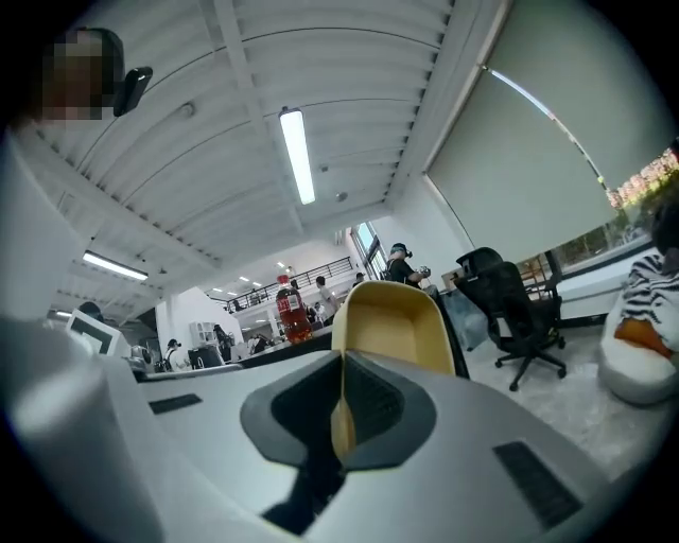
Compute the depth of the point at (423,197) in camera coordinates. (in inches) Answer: roughly 87.6 in
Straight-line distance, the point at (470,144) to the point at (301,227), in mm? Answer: roughly 2765 mm
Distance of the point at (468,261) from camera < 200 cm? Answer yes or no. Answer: yes
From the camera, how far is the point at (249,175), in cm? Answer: roughly 158.8 cm
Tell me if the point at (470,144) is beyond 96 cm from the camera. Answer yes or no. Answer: yes
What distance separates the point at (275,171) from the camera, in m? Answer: roughly 1.645 m
